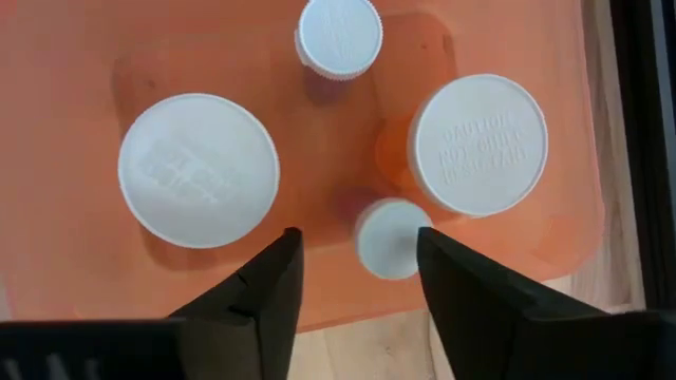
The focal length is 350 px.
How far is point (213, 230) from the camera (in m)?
0.10
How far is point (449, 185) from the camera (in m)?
0.11
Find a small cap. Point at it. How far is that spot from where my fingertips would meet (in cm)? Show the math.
Where the fingertips would meet: at (369, 245), depth ≈ 10.9 cm
Small cap: at (391, 238), depth ≈ 11.0 cm
Forward = object depth - fingertip depth = 11.0 - 10.9 = 0.1 cm
Right of the fingertips ≈ 0.7 cm
Down from the fingertips ≈ -0.2 cm
Total distance = √(forward² + right² + down²) = √(0.1² + 0.7² + (-0.2)²) = 0.7 cm
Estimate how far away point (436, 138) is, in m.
0.10
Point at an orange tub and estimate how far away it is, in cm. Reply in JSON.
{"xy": [96, 63], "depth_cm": 15.3}
